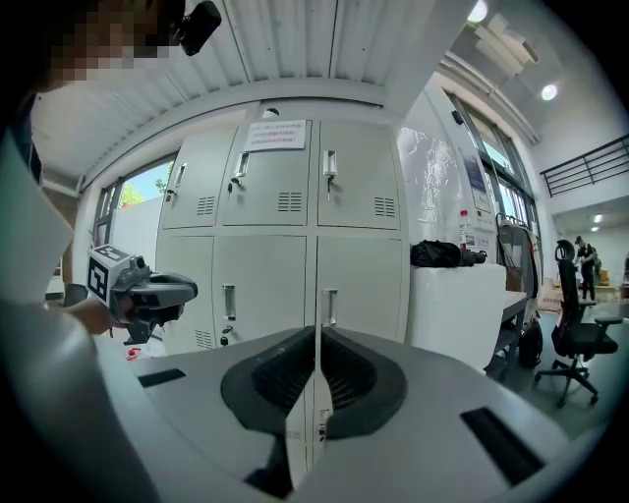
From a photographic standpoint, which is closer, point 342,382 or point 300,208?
point 342,382

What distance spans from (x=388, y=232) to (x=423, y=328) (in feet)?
1.145

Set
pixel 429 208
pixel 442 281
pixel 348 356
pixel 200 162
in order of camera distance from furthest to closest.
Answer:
1. pixel 429 208
2. pixel 200 162
3. pixel 442 281
4. pixel 348 356

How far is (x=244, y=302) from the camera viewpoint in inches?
15.82

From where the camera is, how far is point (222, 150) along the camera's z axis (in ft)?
1.456

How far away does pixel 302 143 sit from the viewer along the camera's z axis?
0.450 m

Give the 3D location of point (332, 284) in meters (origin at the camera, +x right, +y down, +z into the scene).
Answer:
(0.046, 0.093, 0.418)

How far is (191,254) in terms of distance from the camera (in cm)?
41.2

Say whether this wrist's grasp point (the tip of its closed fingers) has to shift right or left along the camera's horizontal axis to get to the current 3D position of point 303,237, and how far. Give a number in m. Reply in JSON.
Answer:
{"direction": "left", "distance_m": 0.032}

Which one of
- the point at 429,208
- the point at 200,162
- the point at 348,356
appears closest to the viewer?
the point at 348,356

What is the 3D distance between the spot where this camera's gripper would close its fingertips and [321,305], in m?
0.320

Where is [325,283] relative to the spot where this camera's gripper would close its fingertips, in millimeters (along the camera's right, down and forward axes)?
(33, 37, 310)

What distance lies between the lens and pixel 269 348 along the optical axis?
0.069 metres

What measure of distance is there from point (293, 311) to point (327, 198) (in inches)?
13.83

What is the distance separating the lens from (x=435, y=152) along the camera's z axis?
0.569 m

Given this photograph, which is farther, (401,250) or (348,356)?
(401,250)

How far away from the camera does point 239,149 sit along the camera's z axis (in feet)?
1.460

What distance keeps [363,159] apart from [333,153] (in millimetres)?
104

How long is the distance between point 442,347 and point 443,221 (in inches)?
19.85

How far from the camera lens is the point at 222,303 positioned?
40.1 centimetres

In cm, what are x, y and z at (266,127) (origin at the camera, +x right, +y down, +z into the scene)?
(-19.1, -47.9, 45.5)

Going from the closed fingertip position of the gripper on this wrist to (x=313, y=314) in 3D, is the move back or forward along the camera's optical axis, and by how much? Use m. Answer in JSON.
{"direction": "forward", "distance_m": 0.303}

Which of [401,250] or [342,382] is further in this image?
[401,250]

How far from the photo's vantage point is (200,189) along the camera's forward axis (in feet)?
1.412

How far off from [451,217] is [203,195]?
1011 mm

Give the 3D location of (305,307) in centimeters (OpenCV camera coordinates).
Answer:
(-3.3, 15.8, 41.0)

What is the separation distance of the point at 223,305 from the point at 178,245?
276 millimetres
